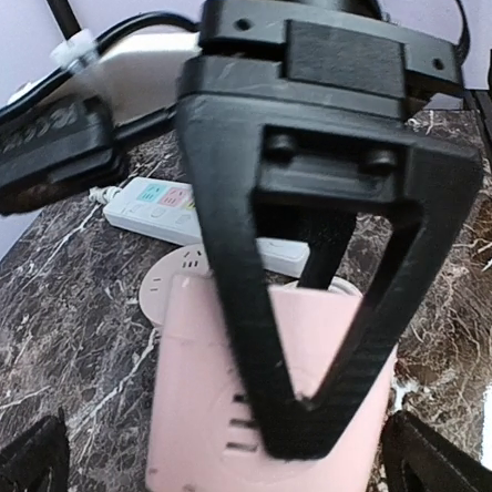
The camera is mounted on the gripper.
1. Estimate the distance between the fingertips and the marble seen at (54, 332).
Close to 376 mm.
2. Estimate the distance between the fingertips and the power strip seen at (153, 207).
Close to 400 mm.
